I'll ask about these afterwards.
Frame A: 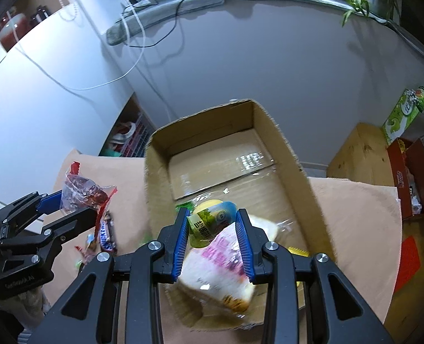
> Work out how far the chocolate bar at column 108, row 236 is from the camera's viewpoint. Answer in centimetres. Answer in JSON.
{"value_cm": 23.0}
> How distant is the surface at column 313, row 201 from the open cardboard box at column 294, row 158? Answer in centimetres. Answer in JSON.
{"value_cm": 5.2}
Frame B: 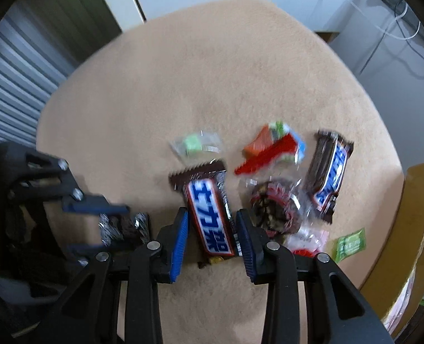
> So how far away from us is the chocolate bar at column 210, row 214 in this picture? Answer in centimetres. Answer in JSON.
{"value_cm": 10.7}
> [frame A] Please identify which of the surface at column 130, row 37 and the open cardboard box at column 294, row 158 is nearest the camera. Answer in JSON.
{"value": "open cardboard box at column 294, row 158"}
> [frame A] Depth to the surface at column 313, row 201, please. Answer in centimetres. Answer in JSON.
{"value_cm": 15.3}
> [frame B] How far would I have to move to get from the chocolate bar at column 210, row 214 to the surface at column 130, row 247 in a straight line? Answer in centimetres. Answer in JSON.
{"value_cm": 7.0}
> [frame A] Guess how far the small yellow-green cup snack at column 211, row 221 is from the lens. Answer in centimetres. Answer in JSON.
{"value_cm": 10.9}
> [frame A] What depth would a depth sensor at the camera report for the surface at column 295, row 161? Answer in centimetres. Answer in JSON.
{"value_cm": 17.3}
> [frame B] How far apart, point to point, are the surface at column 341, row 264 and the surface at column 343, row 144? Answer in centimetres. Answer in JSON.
{"value_cm": 10.8}
